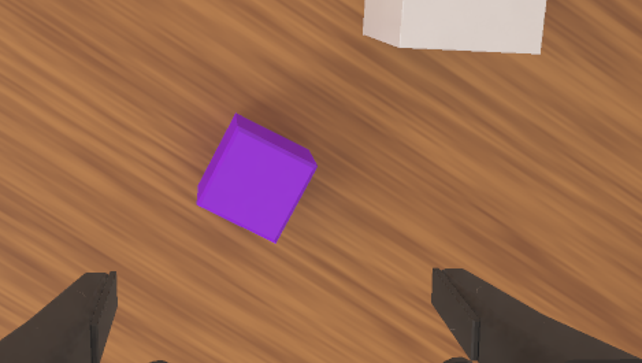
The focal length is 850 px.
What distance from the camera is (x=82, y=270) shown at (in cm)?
27.6

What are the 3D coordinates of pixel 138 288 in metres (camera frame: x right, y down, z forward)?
(-0.060, 0.035, 0.279)

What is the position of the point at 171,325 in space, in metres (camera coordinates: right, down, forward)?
(-0.050, 0.048, 0.284)

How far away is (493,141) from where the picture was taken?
282mm

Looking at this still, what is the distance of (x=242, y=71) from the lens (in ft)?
0.876

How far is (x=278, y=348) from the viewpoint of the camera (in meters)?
0.290

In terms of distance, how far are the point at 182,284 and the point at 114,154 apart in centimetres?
4.9

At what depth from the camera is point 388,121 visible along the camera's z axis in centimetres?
27.6

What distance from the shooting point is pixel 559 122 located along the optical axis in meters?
0.283

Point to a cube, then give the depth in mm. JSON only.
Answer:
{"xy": [255, 178], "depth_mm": 248}

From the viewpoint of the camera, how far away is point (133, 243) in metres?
0.276

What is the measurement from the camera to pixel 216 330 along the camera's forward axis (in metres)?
0.286
